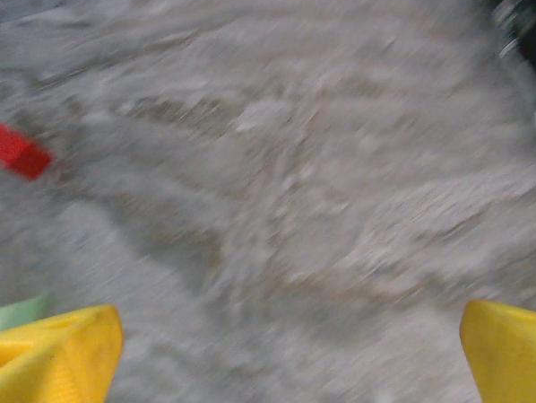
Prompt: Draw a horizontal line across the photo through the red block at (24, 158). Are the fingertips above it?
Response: no

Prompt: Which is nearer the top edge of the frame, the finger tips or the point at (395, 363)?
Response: the finger tips

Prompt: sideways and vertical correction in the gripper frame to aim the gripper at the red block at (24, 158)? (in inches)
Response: left 9.6 inches, down 1.6 inches

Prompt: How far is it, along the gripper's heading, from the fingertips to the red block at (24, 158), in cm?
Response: 23.4 centimetres

